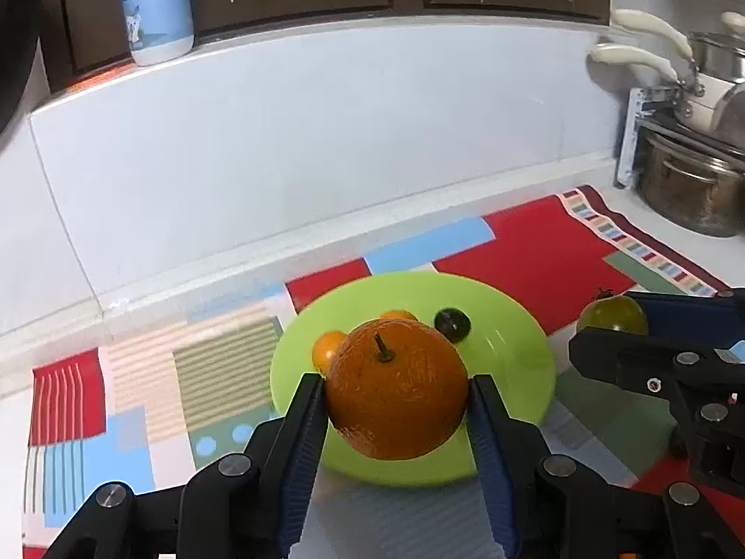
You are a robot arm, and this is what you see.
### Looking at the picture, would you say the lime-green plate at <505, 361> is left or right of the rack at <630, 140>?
Left

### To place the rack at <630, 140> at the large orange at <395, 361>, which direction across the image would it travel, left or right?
Left

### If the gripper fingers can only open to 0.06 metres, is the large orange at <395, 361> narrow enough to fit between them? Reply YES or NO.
YES

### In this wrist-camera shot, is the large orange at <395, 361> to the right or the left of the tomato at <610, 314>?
Left

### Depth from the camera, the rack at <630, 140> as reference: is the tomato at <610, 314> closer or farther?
Closer

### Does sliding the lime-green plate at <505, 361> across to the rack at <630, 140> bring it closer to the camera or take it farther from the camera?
Farther

